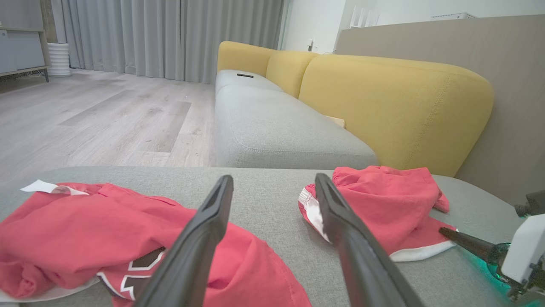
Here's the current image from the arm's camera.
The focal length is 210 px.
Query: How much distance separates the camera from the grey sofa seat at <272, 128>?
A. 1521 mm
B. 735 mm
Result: B
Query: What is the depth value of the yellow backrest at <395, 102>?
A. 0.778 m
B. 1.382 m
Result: A
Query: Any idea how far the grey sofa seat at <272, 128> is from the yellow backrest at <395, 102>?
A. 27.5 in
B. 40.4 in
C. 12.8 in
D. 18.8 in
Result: D
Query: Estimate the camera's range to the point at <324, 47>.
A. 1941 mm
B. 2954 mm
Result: A
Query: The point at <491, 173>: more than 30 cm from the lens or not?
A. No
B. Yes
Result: B
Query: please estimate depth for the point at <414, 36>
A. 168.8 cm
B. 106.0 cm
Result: B
